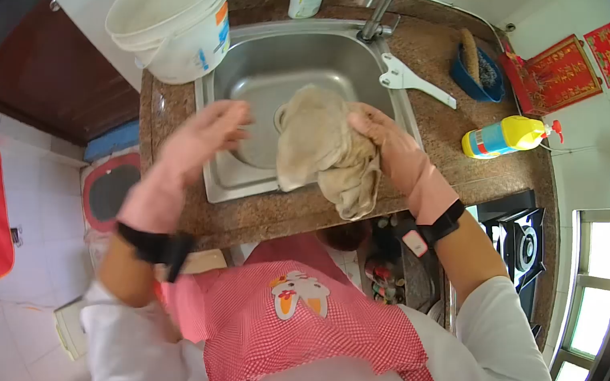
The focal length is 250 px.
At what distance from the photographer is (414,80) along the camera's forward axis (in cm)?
49.8

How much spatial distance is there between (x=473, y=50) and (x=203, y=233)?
0.768 m

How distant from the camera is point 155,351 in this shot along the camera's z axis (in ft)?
0.539

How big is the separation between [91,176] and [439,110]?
1.725 metres

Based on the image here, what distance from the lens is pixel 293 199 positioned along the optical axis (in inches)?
17.37

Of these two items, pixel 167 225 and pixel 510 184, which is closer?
pixel 167 225

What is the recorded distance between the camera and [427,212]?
290mm

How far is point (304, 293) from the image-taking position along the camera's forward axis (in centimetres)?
23.7

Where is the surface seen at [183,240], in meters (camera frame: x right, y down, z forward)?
(-0.159, 0.063, 0.287)

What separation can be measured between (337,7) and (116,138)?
4.390ft

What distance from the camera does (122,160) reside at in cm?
109.7

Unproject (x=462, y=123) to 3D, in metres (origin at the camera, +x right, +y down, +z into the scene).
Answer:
(0.405, -0.183, 0.525)

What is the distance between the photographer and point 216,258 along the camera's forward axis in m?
0.987

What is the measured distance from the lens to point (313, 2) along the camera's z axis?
434 millimetres

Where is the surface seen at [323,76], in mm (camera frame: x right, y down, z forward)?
(49, -318, 625)

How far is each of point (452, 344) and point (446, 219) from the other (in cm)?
16.3

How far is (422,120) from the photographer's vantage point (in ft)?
1.658

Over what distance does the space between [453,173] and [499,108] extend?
36.5cm

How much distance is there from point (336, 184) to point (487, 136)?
1.244 feet
